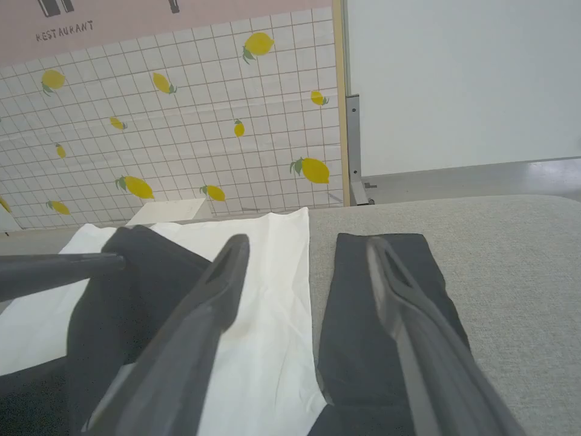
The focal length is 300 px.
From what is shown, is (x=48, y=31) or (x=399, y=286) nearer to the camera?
(x=399, y=286)

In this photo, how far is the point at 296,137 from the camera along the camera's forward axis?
0.820 metres

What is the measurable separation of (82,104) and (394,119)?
91.5 cm

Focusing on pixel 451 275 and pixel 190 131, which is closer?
pixel 451 275

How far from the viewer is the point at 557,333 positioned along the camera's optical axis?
0.229 meters

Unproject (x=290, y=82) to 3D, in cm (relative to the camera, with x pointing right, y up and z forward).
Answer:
(0.2, 34.0, 74.3)

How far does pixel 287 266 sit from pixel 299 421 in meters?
0.149

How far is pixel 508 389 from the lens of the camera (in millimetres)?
202

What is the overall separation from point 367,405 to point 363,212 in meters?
0.252

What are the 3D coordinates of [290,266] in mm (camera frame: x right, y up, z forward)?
(0, -53, 321)

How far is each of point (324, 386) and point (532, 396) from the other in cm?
14.4

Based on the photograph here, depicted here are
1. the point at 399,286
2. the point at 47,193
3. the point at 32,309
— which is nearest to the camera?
the point at 399,286

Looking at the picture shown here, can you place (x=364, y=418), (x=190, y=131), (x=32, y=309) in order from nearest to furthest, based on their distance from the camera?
(x=364, y=418), (x=32, y=309), (x=190, y=131)

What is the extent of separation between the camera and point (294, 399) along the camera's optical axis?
213 millimetres

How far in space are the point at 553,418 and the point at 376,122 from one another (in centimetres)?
87.7

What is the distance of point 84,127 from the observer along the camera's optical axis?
2.827ft

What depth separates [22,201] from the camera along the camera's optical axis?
3.414ft

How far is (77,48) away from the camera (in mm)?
742

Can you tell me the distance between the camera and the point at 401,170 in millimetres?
1019

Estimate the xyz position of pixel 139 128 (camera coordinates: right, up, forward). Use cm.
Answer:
(-42.9, 25.4, 84.9)

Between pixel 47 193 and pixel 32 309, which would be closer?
pixel 32 309

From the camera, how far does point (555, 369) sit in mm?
208
